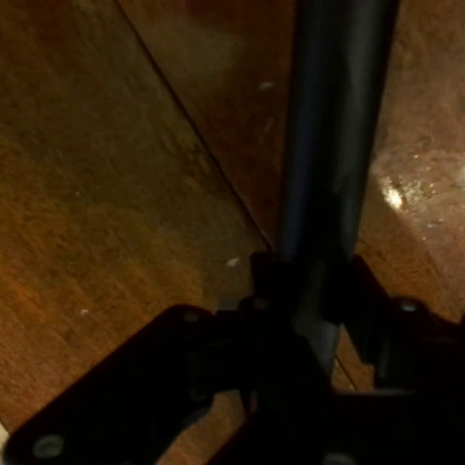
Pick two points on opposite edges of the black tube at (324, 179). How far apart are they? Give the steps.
Actual size ≈ 2.4 cm
Edge pixels: (285, 172), (365, 187)
Size in pixels = √((365 − 285)² + (187 − 172)²) = 81 px
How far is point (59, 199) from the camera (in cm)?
19.0
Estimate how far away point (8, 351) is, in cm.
22.5
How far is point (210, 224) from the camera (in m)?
0.192
